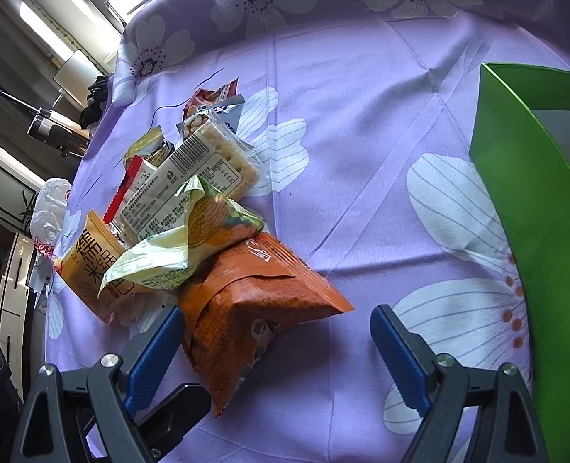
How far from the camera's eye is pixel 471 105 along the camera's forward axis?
14.6 centimetres

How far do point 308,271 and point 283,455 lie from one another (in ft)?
0.337

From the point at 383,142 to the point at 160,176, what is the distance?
156 mm

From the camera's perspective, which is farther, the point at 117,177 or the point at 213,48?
the point at 213,48

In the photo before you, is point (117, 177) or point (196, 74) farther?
point (196, 74)

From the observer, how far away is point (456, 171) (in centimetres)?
13.2

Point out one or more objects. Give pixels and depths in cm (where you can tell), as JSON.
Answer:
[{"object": "white label", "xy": [166, 188], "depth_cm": 15.8}, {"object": "yellow Guo Ba packet", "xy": [88, 275], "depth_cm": 15.4}, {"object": "green box", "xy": [541, 234]}, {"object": "white plastic bag", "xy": [49, 213]}, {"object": "pale yellow-green packet", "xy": [180, 242], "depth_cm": 11.8}, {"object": "orange-brown packet", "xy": [254, 313], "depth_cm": 10.3}]

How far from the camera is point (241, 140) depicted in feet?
0.567

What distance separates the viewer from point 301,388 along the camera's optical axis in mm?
114

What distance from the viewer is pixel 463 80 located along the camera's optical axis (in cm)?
15.8

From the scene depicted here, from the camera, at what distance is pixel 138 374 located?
64mm

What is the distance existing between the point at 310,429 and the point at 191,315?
8.4 cm

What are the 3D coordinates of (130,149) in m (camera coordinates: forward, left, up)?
(0.198, 0.144, 0.078)

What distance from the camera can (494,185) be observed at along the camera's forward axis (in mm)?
108

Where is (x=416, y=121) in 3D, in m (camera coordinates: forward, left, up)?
(0.158, -0.097, 0.082)

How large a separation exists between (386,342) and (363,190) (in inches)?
3.67

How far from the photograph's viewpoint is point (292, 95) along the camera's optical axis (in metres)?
0.222

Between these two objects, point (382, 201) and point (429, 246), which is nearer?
point (429, 246)
